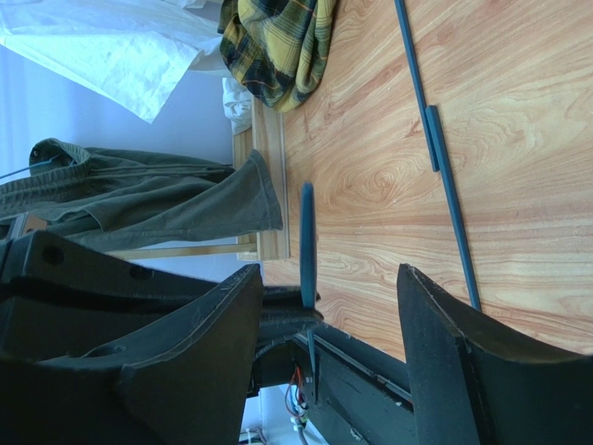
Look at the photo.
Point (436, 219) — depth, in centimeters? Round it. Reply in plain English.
The estimated depth of point (436, 219) from the camera is 30 centimeters.
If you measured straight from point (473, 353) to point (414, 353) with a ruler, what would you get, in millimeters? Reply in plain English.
In the real scene, point (473, 353) and point (414, 353) are separated by 45 millimeters, point to point.
